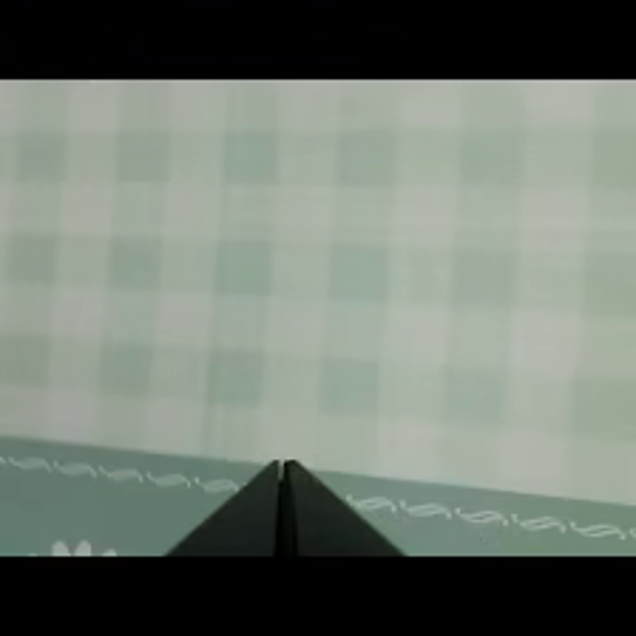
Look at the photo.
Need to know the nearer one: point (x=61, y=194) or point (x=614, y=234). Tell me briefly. For point (x=61, y=194) versus point (x=614, y=234), closer to the camera is point (x=614, y=234).
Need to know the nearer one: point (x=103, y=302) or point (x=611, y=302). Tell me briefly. For point (x=103, y=302) versus point (x=611, y=302), closer to the camera is point (x=611, y=302).
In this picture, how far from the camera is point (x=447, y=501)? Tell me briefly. Point (x=447, y=501) sits 42.5cm from the camera.
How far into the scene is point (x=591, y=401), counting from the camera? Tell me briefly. The estimated depth of point (x=591, y=401) from the camera is 40.7cm.
